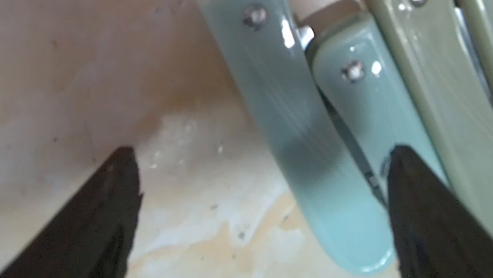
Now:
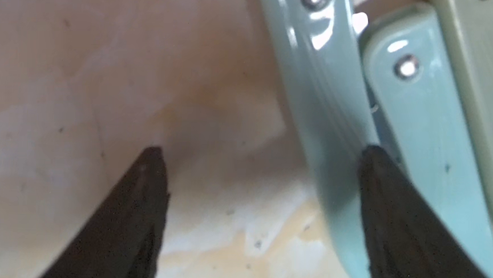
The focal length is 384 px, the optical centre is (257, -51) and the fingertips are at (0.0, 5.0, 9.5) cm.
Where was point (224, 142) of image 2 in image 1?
[204, 143]
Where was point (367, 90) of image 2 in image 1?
[319, 94]
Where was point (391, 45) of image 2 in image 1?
[337, 53]
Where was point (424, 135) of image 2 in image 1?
[379, 129]
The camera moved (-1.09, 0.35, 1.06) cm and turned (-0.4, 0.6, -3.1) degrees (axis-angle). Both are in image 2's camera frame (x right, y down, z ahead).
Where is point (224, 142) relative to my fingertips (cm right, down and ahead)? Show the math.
Same point in image 1: (204, 143)
Lens distortion: small
With the camera's turn undone = (204, 143) rotated by (0.4, -0.6, 3.1) degrees = (190, 137)
Disparity in x = 190 - 224 = -34 px
Pixels from centre = 190 - 257 = -67 px
Depth = (focal length * move right - pixels from centre * move ahead) / disparity = (384 * (-1.09) - (-67) * 1.06) / (-34) = (-418.56 - (-71.02)) / (-34) = -347.54 / (-34) = 10.2 cm
Right of the camera ≈ -0.9 cm
Down from the camera ≈ 4.8 cm
Offset = (right, down, depth) - fingertips = (-0.9, 4.8, 10.2) - (0.0, 5.0, 9.5) = (-0.9, -0.2, 0.7) cm
Between the fingers? maybe
